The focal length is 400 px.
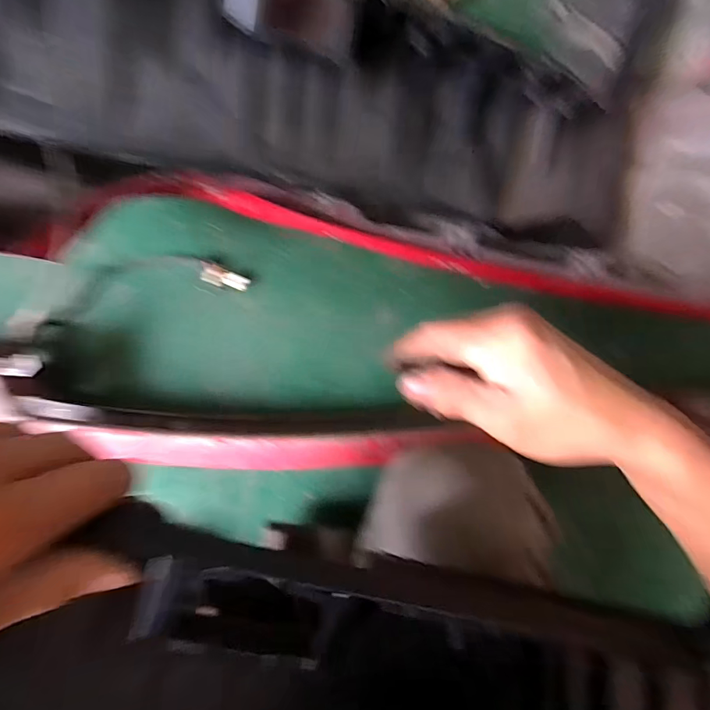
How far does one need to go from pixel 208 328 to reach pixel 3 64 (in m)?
0.353

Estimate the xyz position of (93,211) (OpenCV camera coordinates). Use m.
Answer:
(-0.294, -0.161, 0.448)

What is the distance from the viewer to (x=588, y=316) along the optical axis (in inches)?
29.77

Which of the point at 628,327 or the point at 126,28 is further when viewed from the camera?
the point at 628,327

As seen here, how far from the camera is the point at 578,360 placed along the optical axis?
20.3 cm

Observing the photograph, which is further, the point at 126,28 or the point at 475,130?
the point at 475,130

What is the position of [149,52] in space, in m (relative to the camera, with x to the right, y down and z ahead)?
(-0.168, -0.248, 0.326)

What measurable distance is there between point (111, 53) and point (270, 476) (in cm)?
51.2

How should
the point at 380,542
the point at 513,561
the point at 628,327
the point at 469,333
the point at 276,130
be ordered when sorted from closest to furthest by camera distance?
the point at 469,333 → the point at 513,561 → the point at 380,542 → the point at 276,130 → the point at 628,327

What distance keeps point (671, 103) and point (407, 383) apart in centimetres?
75.7

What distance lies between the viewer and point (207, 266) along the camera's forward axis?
585 millimetres

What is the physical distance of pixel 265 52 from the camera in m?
0.350

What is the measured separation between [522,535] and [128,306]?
561 mm

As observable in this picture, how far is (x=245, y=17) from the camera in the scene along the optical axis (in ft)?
1.084

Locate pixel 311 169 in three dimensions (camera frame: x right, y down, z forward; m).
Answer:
(-0.043, -0.184, 0.393)

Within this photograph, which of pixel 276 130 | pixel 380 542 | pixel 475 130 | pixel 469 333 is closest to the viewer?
pixel 469 333

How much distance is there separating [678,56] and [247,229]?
74.2 centimetres

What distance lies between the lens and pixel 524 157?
515 mm

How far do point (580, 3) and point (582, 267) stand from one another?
0.531 metres

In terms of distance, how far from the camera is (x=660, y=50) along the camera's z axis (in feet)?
2.136

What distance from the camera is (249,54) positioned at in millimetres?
346

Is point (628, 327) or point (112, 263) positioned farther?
point (628, 327)

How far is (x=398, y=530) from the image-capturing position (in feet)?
0.986
